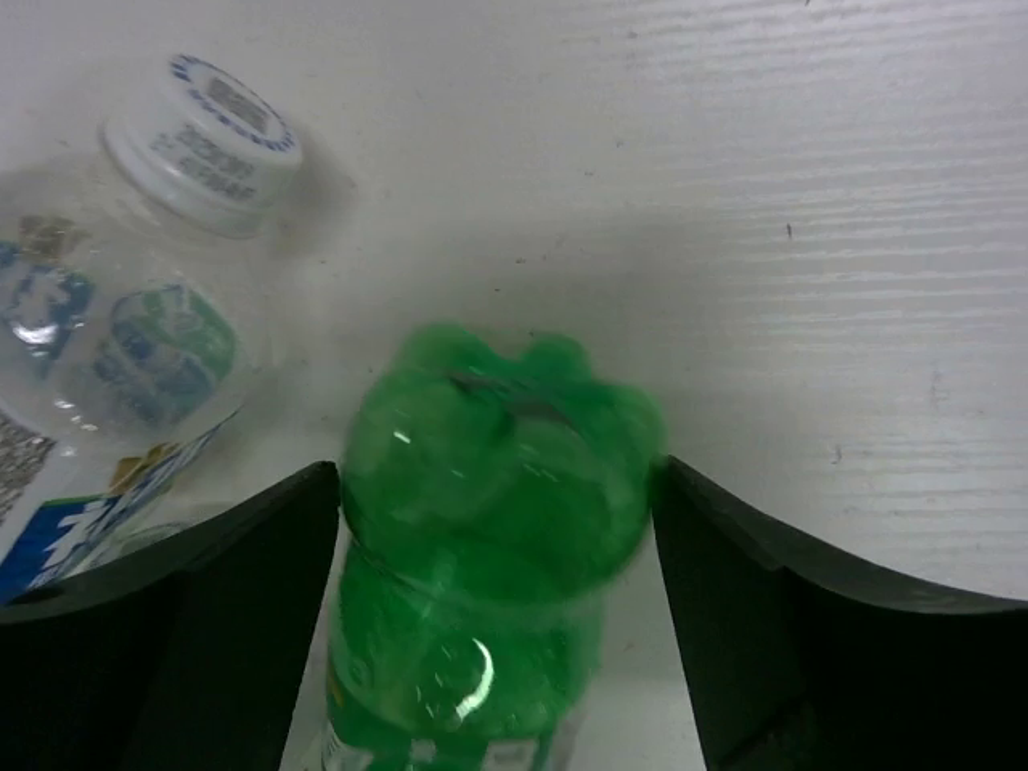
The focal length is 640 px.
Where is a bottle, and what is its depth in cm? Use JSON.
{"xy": [498, 473], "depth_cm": 11.7}
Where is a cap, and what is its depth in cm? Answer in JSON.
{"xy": [195, 137], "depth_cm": 10.7}
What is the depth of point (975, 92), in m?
0.117
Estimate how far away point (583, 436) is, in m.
0.122
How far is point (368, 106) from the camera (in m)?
0.142
